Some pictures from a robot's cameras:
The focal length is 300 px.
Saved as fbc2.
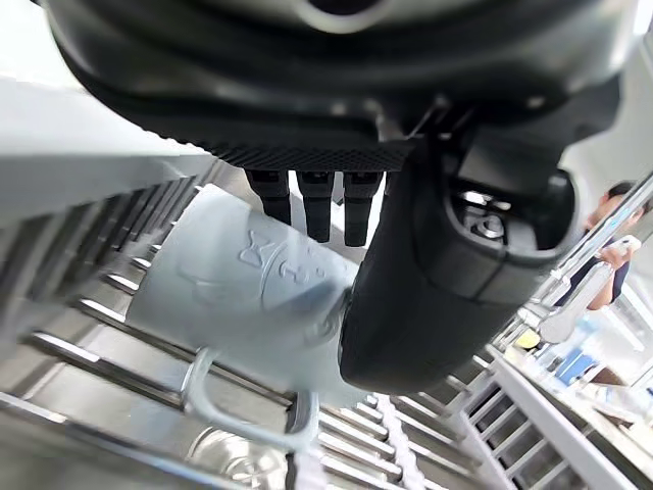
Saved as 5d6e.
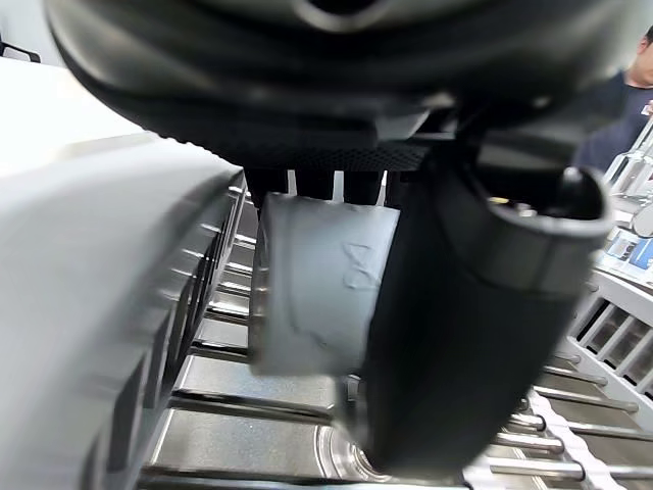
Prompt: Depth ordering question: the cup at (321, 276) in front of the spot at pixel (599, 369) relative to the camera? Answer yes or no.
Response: yes

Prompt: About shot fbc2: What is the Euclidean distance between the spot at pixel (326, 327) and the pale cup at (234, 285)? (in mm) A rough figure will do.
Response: 35 millimeters

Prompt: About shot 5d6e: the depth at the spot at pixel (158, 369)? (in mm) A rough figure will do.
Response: 74 millimeters

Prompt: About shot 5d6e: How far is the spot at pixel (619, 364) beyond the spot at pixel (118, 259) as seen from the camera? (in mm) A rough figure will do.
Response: 181 millimeters

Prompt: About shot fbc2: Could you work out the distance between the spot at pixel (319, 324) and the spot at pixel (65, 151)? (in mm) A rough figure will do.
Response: 88 millimeters

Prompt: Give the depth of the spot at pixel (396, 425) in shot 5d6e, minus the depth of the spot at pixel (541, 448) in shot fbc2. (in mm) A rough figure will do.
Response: -191 millimeters

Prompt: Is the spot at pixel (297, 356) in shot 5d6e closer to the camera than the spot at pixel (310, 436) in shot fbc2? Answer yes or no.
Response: yes

